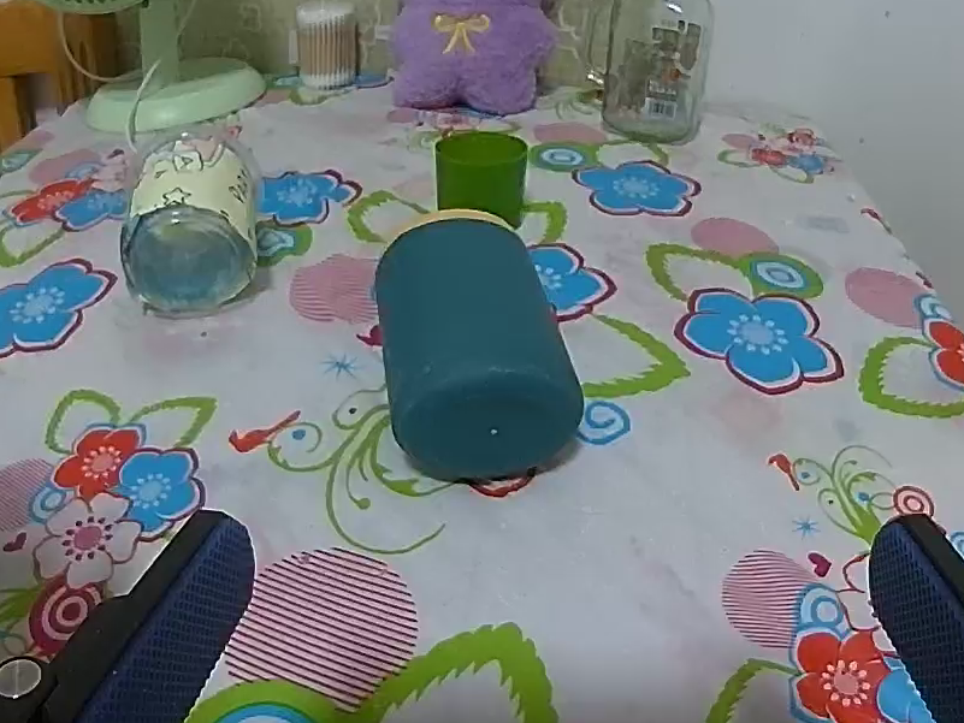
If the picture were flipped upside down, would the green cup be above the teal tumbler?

No.

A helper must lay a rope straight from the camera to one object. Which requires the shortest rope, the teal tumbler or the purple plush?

The teal tumbler.

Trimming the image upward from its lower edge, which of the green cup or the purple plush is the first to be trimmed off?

The green cup.

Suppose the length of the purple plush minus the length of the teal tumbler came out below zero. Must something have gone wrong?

Yes.

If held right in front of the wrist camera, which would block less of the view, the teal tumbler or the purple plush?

The teal tumbler.

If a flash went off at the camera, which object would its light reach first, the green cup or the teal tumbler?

The teal tumbler.

